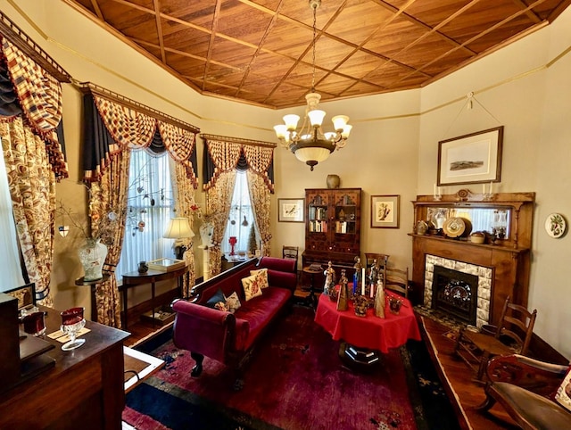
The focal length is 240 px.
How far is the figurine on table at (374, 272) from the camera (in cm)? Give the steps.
Opposite edges: (375, 259), (372, 283)
Actual size ~ 32.4 cm
Size in pixels = sqrt((375 - 372)**2 + (283 - 259)**2) = 24 px
Distance from the camera = focal length * actual size / size in pixels = 240 * 32.4 / 24 = 324.0 cm
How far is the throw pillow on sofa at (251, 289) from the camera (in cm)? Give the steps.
Opposite edges: (249, 276), (253, 298)
Actual size ~ 33.0 cm
Size in pixels = sqrt((253 - 249)**2 + (298 - 276)**2) = 22 px
Distance from the camera = focal length * actual size / size in pixels = 240 * 33.0 / 22 = 360.0 cm
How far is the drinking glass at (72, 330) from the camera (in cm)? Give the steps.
Opposite edges: (72, 307), (73, 349)
Actual size ~ 23.2 cm
Size in pixels = sqrt((73 - 72)**2 + (349 - 307)**2) = 42 px
Distance from the camera = focal length * actual size / size in pixels = 240 * 23.2 / 42 = 132.6 cm
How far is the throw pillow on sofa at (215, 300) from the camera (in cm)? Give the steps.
Opposite edges: (205, 304), (227, 304)
Actual size ~ 24.9 cm
Size in pixels = 227 - 205 = 22 px
Distance from the camera = focal length * actual size / size in pixels = 240 * 24.9 / 22 = 271.6 cm
